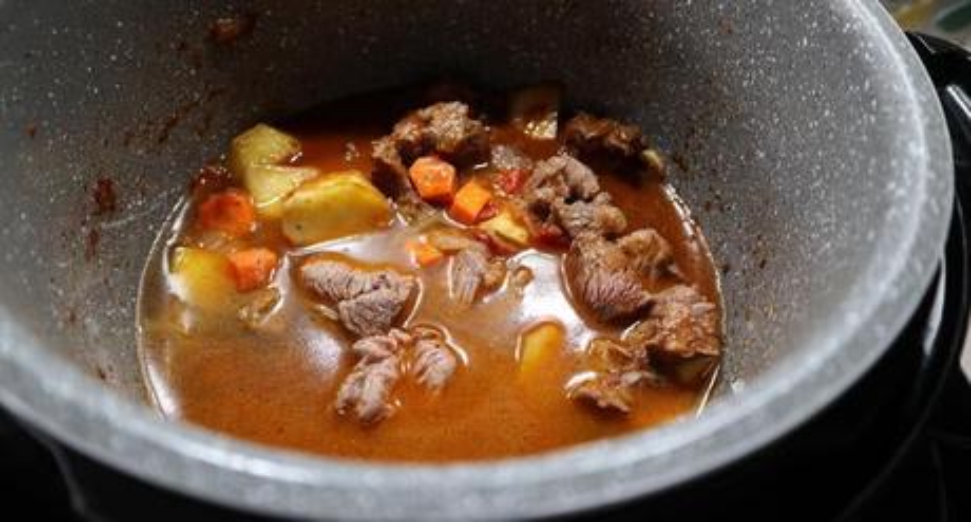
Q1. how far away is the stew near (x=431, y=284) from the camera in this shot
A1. 25.6 in.

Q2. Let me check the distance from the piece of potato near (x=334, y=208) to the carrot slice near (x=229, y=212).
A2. 1.8 in.

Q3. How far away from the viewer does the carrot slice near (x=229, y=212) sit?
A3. 27.0 in.

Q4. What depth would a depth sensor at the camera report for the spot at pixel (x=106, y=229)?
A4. 26.2 in.

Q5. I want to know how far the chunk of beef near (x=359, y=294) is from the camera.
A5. 24.9 in.

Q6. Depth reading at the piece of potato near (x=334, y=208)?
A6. 26.2 in.

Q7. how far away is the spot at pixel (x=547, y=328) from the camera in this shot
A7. 25.2 in.

